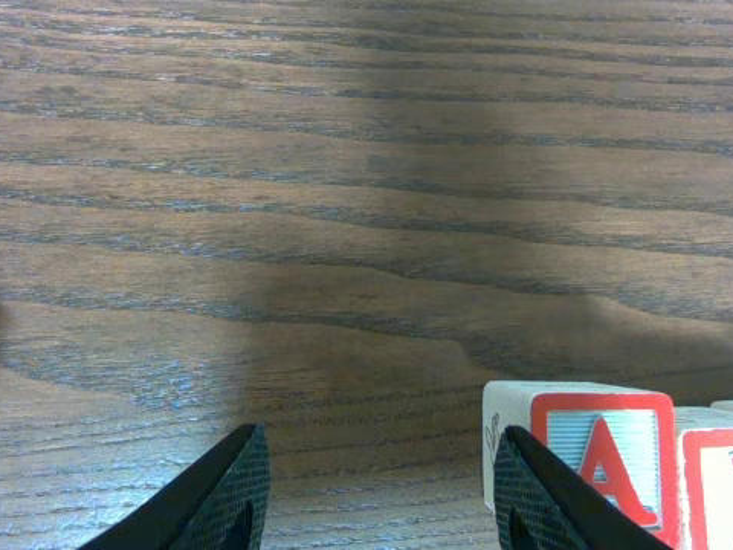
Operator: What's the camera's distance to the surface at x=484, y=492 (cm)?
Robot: roughly 11.8 centimeters
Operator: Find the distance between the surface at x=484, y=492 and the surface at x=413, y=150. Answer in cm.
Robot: roughly 8.7 centimeters
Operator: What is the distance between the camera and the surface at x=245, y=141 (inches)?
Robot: roughly 5.0 inches
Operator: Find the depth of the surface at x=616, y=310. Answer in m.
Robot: roughly 0.129 meters
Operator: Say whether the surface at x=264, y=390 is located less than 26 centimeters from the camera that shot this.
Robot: yes
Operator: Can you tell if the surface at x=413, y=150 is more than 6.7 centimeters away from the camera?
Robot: yes
